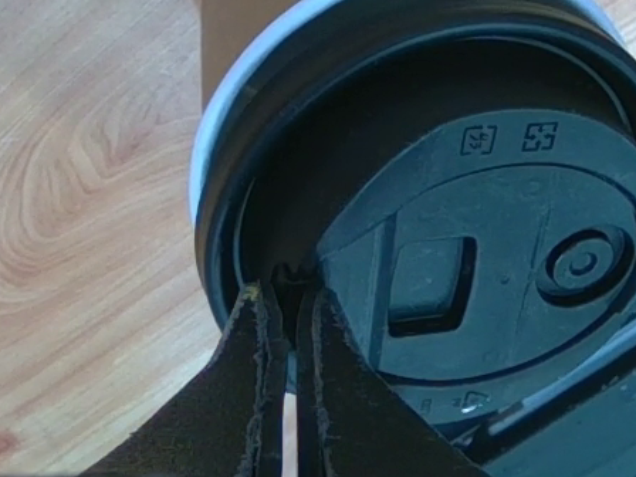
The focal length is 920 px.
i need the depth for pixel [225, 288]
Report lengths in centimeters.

16.1

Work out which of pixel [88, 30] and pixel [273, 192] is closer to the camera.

pixel [273, 192]

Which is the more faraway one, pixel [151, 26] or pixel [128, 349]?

pixel [128, 349]

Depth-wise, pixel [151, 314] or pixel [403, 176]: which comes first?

pixel [403, 176]

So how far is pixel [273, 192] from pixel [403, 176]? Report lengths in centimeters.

2.3

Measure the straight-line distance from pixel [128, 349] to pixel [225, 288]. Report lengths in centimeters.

15.7

